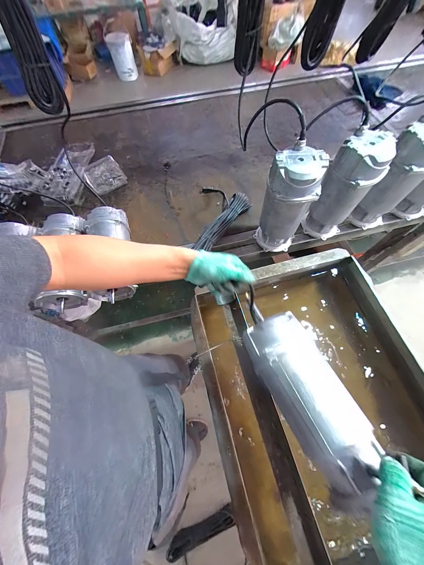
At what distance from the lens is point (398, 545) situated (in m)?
0.189

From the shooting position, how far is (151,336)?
4.659ft

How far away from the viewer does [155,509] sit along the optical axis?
30.0 cm

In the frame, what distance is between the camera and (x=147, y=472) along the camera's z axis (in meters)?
0.298

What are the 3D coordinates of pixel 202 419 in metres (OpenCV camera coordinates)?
(-0.057, 0.797, 1.198)

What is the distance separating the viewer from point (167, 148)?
966 millimetres

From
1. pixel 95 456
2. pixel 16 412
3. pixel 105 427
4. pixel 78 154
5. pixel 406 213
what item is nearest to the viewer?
pixel 16 412

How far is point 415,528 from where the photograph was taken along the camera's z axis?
193 millimetres

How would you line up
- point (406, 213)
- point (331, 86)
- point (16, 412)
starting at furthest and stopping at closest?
point (331, 86)
point (406, 213)
point (16, 412)

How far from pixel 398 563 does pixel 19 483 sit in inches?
12.92

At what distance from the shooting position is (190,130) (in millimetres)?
1063

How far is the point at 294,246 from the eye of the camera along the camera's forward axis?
0.762 metres

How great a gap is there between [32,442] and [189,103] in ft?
4.925

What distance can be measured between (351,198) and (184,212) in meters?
0.564

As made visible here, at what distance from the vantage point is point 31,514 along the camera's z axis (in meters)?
0.156

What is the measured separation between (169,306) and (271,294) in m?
0.958

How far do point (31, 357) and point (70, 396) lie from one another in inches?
2.33

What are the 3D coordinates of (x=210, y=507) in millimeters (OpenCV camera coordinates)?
(-10, 1142, 1045)

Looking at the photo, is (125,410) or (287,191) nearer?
(125,410)

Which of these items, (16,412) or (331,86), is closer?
(16,412)

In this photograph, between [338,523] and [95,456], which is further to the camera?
[338,523]

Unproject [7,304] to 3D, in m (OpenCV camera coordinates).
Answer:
(-0.240, 0.026, 0.242)

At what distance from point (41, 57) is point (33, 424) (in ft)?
2.384
